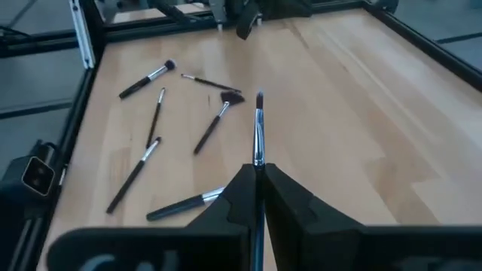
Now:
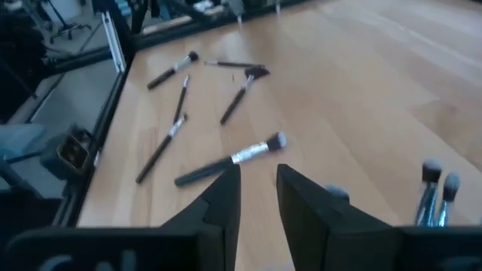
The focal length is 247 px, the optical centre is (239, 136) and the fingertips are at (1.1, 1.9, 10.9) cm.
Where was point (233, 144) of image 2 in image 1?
[204, 181]
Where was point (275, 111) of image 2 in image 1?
[247, 148]
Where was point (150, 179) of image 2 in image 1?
[121, 209]
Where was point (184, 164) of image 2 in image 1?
[155, 196]
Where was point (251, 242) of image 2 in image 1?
out of view
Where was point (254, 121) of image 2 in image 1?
[226, 156]
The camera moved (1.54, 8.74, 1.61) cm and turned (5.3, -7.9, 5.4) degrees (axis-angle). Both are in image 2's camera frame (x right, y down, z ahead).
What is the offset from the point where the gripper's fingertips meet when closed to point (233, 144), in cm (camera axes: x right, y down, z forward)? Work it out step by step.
In image 1: (204, 181)
Lens distortion: small
Without the rotation = (204, 181) rotated by (-5.3, 7.9, -5.4) degrees = (243, 206)
Disparity in y = 206 - 144 = 62 px
Pixels from centre = 206 - 136 = 70 px
Depth = (focal length * move down - pixels from centre * move ahead) / disparity = (247 * 8.74 - 70 * 1.61) / 62 = (2158.78 - 112.7) / 62 = 2046.08 / 62 = 33.0 cm
Right of the camera = (x - centre x) * depth / focal length = (233 - 239) * 33.0 / 247 = -0.8 cm
Down from the camera = (y - centre y) * depth / focal length = (144 - 136) * 33.0 / 247 = 1.1 cm
Offset = (right, down, depth) - fingertips = (-0.8, 1.1, 33.0) - (1.1, 1.9, 10.9) = (-1.9, -0.8, 22.1) cm
Is that point where the fingertips would close? no
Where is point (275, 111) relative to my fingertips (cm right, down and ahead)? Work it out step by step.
In image 1: (247, 148)
Lens distortion: small
Without the rotation = (247, 148) rotated by (-5.3, 7.9, -5.4) degrees = (284, 169)
Disparity in y = 169 - 111 = 58 px
Pixels from centre = 169 - 136 = 33 px
Depth = (focal length * move down - pixels from centre * move ahead) / disparity = (247 * 8.74 - 33 * 1.61) / 58 = (2158.78 - 53.13) / 58 = 2105.65 / 58 = 36.3 cm
Right of the camera = (x - centre x) * depth / focal length = (275 - 239) * 36.3 / 247 = 5.3 cm
Down from the camera = (y - centre y) * depth / focal length = (111 - 136) * 36.3 / 247 = -3.7 cm
Offset = (right, down, depth) - fingertips = (5.3, -3.7, 36.3) - (1.1, 1.9, 10.9) = (4.2, -5.6, 25.4) cm
Is that point where the fingertips would close? no
